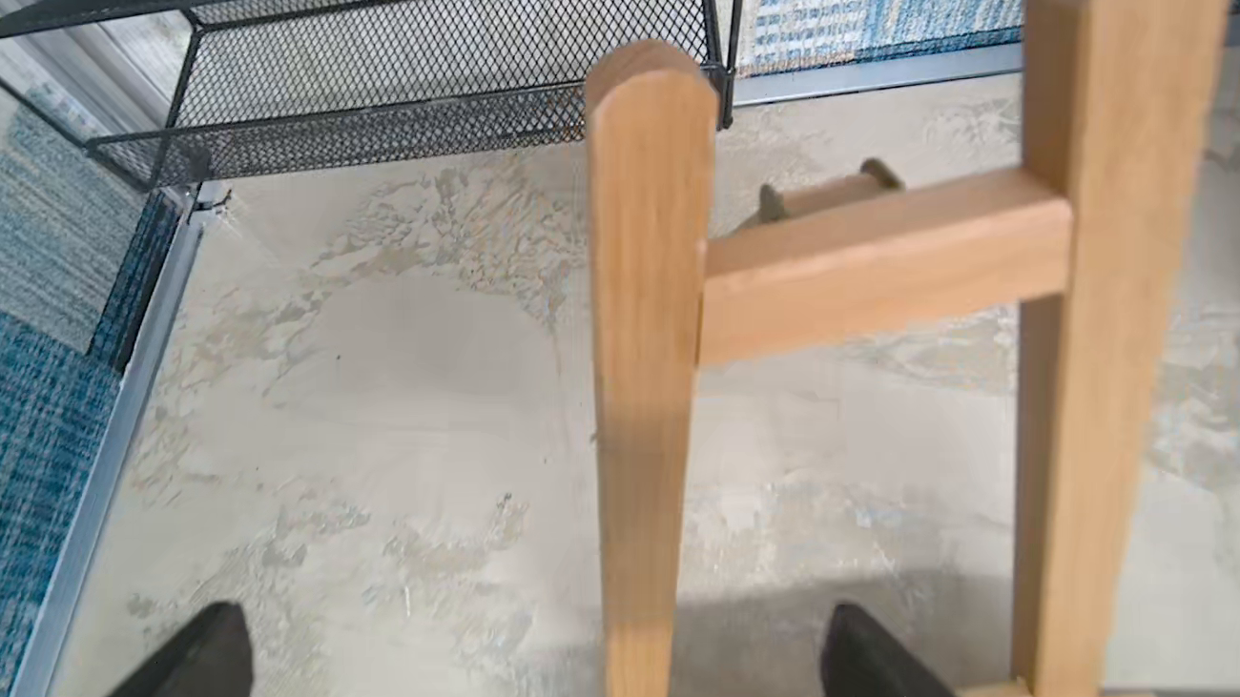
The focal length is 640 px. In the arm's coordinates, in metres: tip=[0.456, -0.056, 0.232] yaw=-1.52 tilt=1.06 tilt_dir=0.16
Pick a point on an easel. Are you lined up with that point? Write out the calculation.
Easel: at (1063, 234)
Spot straight below the gripper: (614, 678)
Error right in the image ≈ 0.096 m
Error up in the image ≈ 0.059 m
Image right, in the arm's axes = (cos(yaw), sin(yaw)) = (cos(-1.52), sin(-1.52)) = (0.051, -0.999)
Image up, in the arm's axes = (-sin(yaw), cos(yaw)) = (0.999, 0.051)
Move = error right × image right + error up × image up = 0.096 × (0.051, -0.999) + 0.059 × (0.999, 0.051) = (0.064, -0.093) m
Goal = tip + move = (0.456, -0.056) + (0.064, -0.093) = (0.520, -0.149) m
Distance to move = √(0.064² + (-0.093)²) = 0.113 m
Lined up (within 0.02 m)? 0.113 ≥ 0.02, so no
